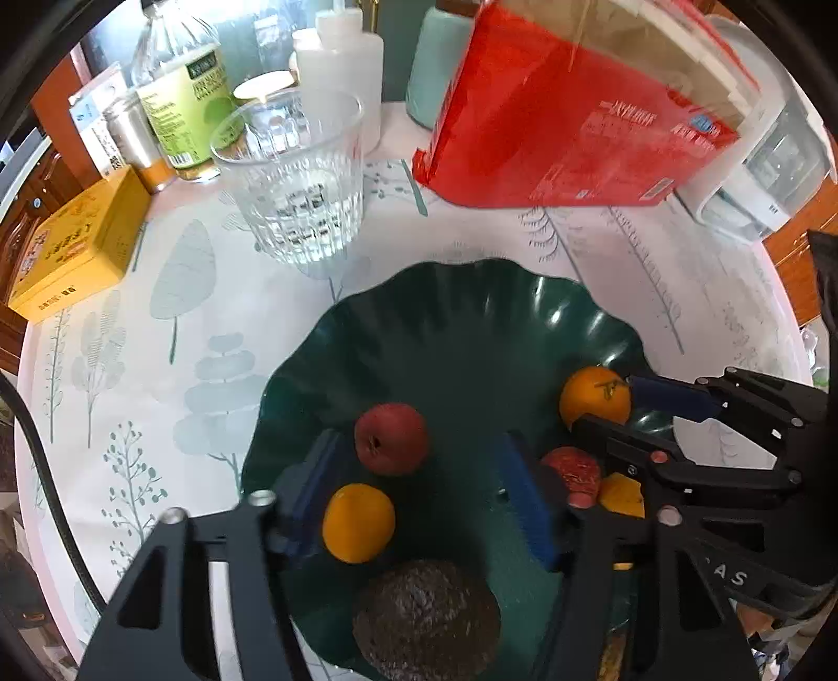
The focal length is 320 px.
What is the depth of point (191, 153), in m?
0.173
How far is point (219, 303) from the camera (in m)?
0.174
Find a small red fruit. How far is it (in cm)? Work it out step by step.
Location: (390, 439)
Endpoints: (354, 443), (428, 435)
Size in pixels = sqrt((428 - 354)^2 + (443 - 435)^2) = 74 px
Physical size ≈ 3.1 cm
Distance = focal length * physical size / size in pixels = 320 * 3.1 / 74 = 13.4 cm
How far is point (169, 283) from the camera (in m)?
0.175
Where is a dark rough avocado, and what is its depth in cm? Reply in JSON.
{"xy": [427, 618], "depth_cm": 8.2}
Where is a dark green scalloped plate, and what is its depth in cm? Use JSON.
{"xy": [471, 314], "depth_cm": 17.0}
